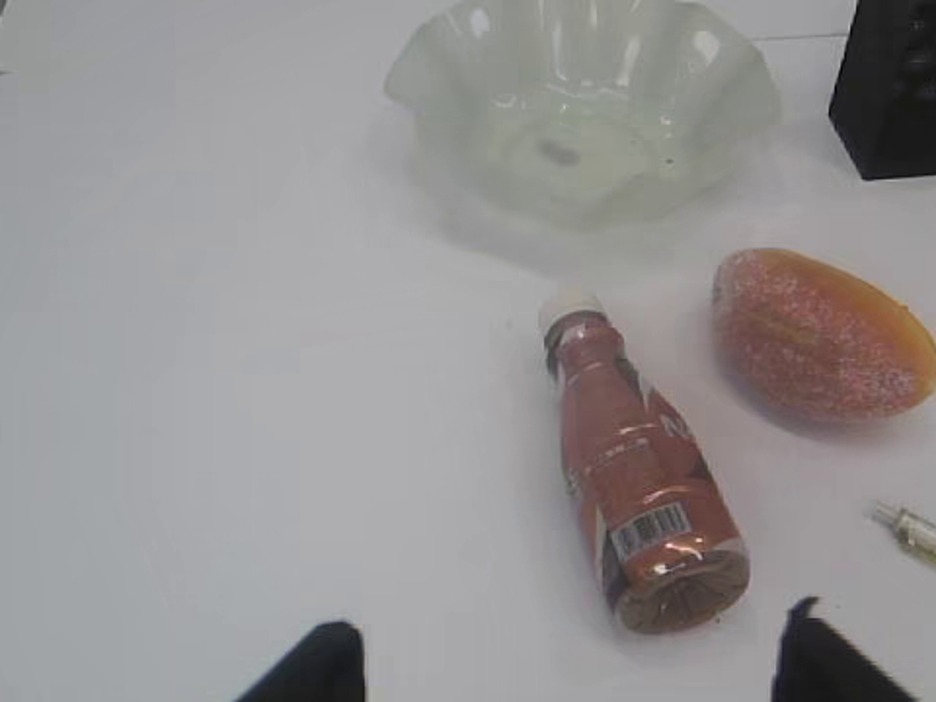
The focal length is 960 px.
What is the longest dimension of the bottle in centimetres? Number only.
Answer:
15.1
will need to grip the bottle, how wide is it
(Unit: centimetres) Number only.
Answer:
5.4
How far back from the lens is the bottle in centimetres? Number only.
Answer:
36.8
